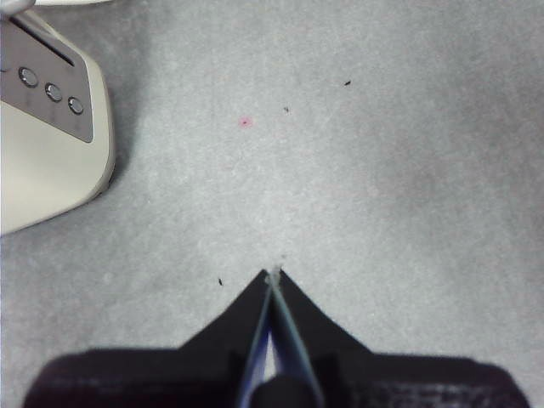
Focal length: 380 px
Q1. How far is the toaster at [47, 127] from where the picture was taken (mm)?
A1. 261mm

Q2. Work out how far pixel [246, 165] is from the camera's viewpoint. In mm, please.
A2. 313mm

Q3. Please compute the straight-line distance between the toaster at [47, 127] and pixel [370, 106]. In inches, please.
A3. 9.1in

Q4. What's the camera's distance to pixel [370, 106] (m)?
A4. 0.295m

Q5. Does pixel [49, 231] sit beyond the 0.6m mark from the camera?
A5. nope

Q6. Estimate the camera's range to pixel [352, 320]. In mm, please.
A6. 264mm

